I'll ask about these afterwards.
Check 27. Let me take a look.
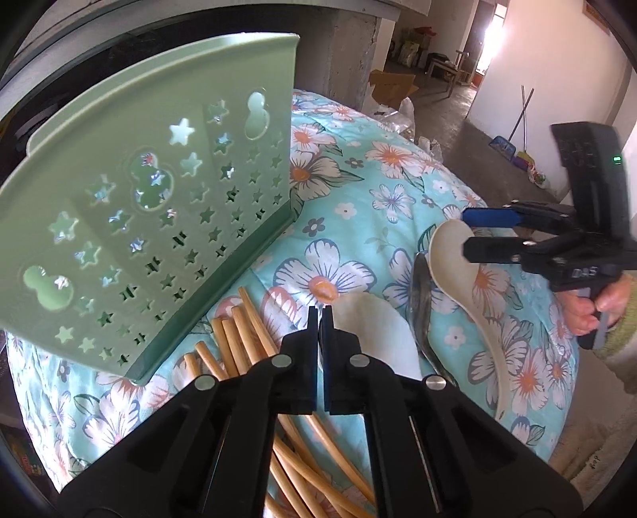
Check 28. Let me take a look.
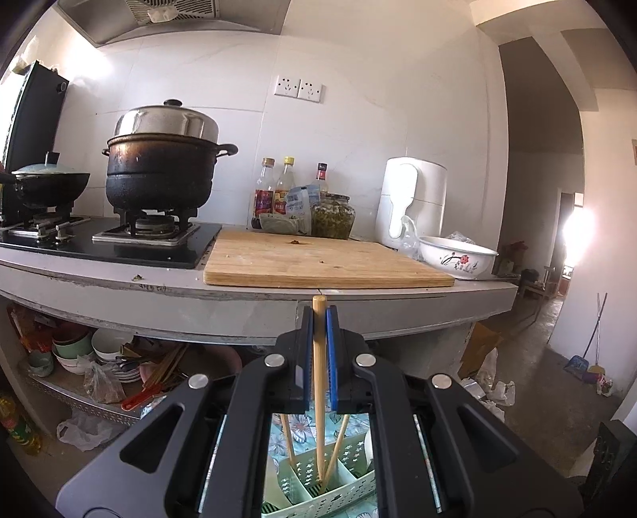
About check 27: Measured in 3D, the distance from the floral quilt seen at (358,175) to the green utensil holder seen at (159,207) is 18 centimetres.
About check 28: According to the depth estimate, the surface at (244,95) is 71 centimetres from the camera.
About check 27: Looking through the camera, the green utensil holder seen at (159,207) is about 8 centimetres away.
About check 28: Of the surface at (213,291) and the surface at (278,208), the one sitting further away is the surface at (278,208).
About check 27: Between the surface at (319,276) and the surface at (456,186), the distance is 20 centimetres.
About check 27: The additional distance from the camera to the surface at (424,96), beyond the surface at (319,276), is 192 centimetres.
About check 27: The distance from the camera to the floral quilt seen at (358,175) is 23 centimetres.
